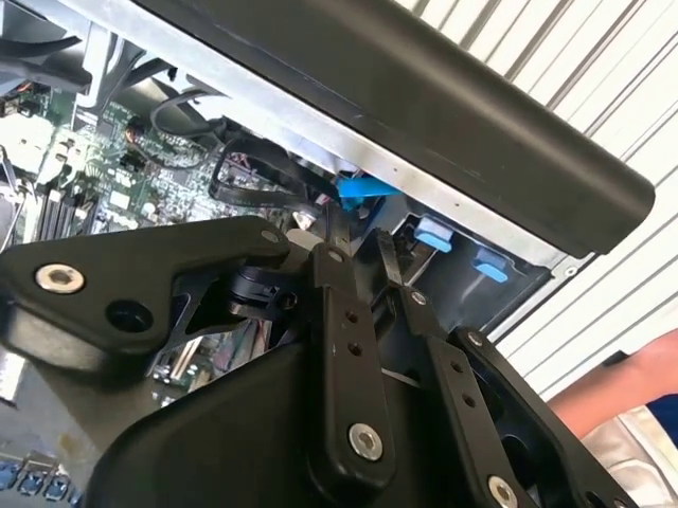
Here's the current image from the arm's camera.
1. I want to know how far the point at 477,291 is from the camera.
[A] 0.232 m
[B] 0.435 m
A
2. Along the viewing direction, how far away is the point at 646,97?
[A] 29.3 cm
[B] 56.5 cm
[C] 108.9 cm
A
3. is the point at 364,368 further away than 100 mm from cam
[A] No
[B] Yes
A
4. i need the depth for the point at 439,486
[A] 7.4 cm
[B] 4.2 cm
A
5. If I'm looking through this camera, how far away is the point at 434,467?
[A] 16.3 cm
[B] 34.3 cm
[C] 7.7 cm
C
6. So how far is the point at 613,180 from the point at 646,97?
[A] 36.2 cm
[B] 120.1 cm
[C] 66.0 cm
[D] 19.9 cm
D
